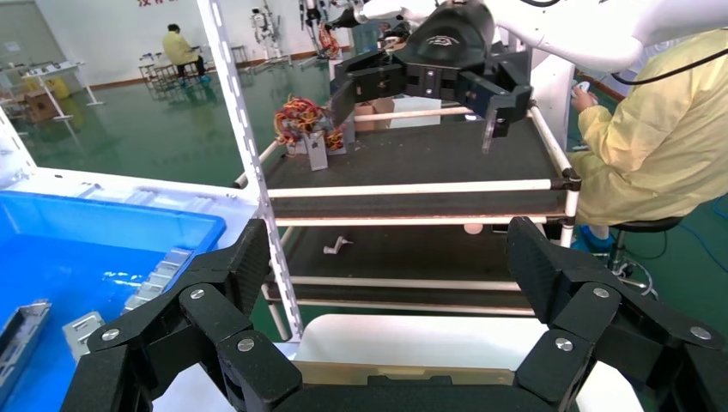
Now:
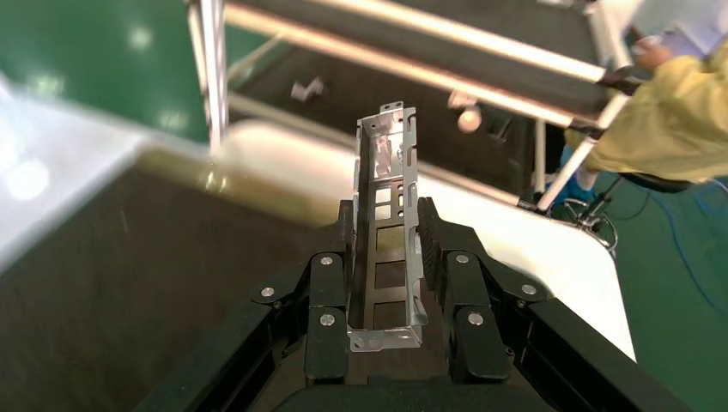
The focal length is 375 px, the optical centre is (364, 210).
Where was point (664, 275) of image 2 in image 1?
[720, 297]
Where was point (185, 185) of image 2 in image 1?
hidden
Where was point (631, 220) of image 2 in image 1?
[661, 252]
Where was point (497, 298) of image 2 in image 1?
on the gripper
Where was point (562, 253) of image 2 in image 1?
hidden
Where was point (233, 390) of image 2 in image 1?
on the gripper
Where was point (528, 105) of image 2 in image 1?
[507, 218]
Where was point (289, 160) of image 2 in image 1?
[350, 335]
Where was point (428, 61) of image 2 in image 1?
[422, 211]
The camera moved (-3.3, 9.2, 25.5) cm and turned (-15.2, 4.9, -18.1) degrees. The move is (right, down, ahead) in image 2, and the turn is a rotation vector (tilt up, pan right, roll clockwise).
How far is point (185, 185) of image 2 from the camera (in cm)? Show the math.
Match in image 1: hidden, so can't triangulate
Depth by eye ≈ 42.8 cm
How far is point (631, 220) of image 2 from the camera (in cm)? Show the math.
Match in image 1: (661, 252)
Lens distortion: small
Corrected for the turn = (661, 252) rotated by (15.2, -4.9, 18.1) degrees = (596, 233)
Parallax in x = 596 − 631 = -35 px
Pixels from centre = 596 − 364 = 232 px
Depth = (focal length × move right − pixels from centre × move ahead) / parallax = (375 × (-3.3) − 232 × 25.5) / (-35) = (-1237.5 − 5916) / (-35) = -7153.5 / (-35) = 204.4 cm
